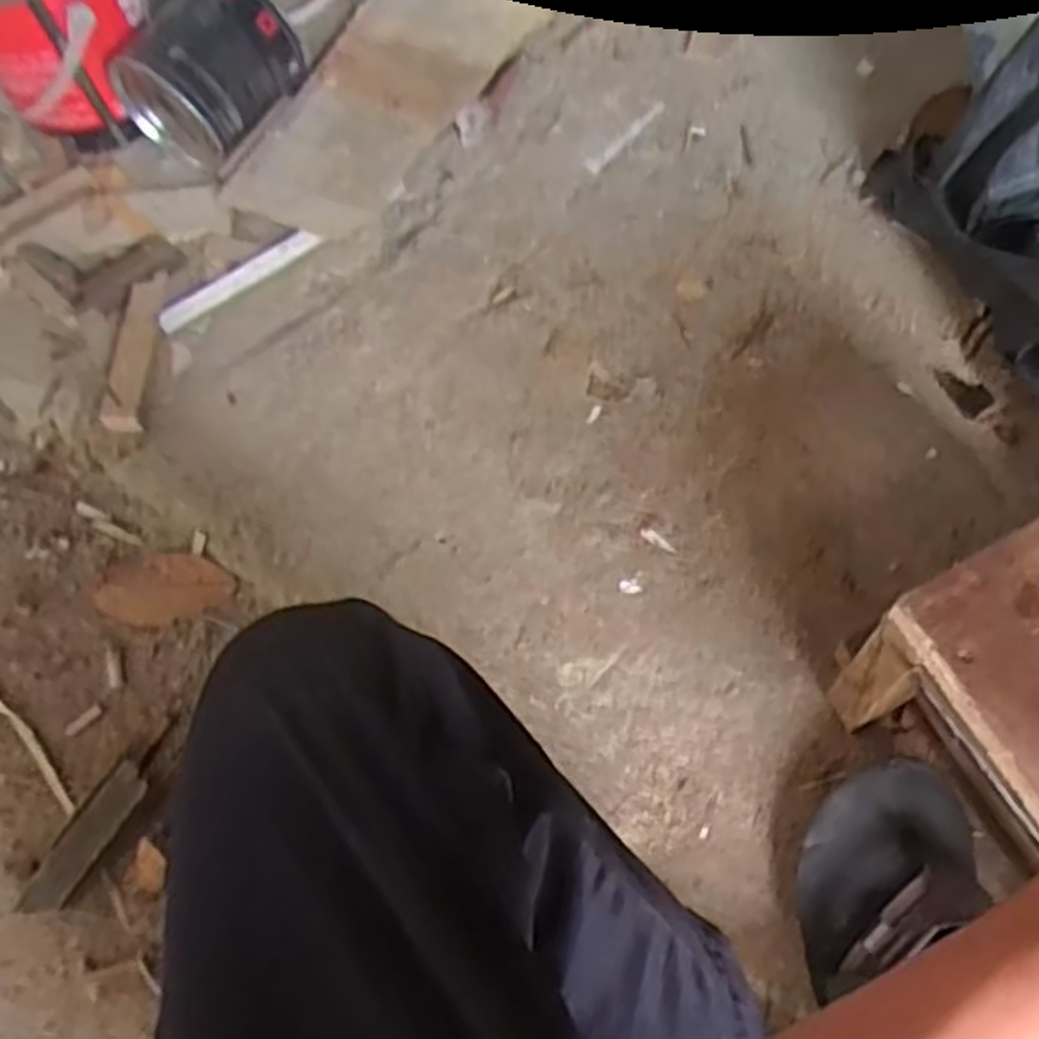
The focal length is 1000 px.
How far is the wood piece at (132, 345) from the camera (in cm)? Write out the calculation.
Edges: (147, 280), (117, 435)
Real size ~ 12.6 cm
Size in the image = sqrt((147 - 117)**2 + (435 - 280)**2) = 158 px
Depth = focal length * real size / size in the image = 1000 * 12.6 / 158 = 79.7 cm
